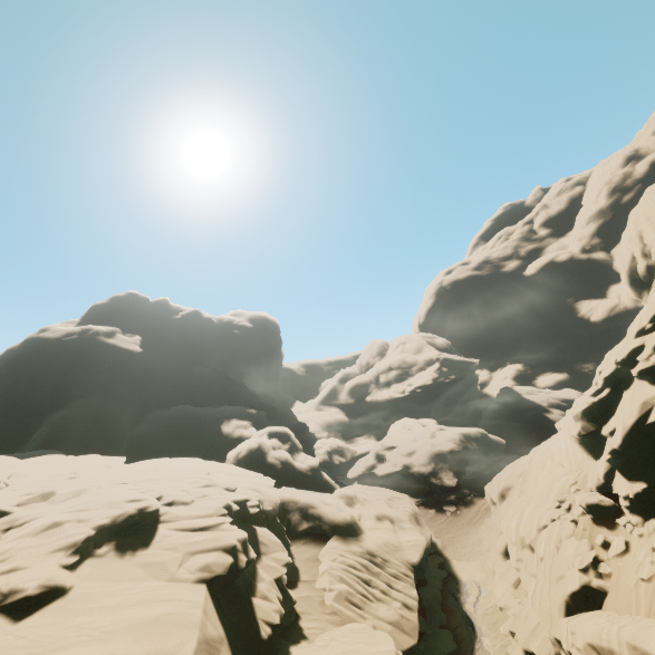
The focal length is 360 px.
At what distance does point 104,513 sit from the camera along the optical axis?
13.1 meters

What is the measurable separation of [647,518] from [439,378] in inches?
1822

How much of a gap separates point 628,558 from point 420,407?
5530 cm

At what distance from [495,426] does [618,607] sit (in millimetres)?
48302

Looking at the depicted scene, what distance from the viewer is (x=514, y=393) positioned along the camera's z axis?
61343 mm

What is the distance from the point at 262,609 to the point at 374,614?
6860 mm

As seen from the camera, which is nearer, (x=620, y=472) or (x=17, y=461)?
(x=620, y=472)

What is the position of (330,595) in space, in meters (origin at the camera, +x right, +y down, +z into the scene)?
(0.12, 13.07, 17.19)

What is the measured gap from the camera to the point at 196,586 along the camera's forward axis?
36.3 ft

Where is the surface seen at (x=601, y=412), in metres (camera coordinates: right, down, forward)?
(15.03, 4.73, 19.96)

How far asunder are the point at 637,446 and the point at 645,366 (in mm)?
3705

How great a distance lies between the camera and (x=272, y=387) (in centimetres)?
6188

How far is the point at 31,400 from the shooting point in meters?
39.5

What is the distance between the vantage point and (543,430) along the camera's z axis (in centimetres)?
5221

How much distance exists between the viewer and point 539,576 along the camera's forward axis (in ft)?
61.2

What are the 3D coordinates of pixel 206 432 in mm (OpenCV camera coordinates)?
(-13975, 12207, 40609)

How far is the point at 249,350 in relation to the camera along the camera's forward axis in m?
60.2

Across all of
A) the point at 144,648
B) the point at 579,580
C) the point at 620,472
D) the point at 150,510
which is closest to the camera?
the point at 144,648

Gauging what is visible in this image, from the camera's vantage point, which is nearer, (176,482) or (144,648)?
(144,648)

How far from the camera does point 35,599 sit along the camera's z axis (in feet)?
30.5

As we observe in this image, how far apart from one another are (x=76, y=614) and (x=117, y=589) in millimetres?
1243

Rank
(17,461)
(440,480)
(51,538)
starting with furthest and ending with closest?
(440,480) → (17,461) → (51,538)

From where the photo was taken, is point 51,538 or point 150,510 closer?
point 51,538
